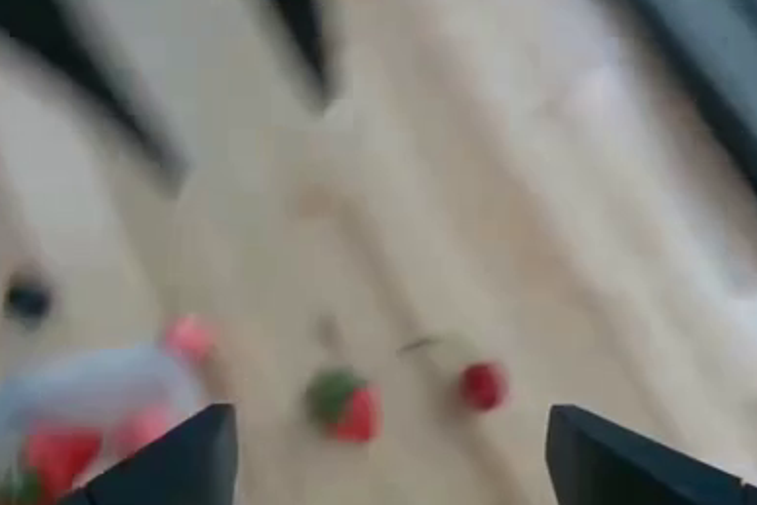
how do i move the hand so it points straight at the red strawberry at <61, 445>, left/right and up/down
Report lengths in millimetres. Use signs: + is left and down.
(144, 99)
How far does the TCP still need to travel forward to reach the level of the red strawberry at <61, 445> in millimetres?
158
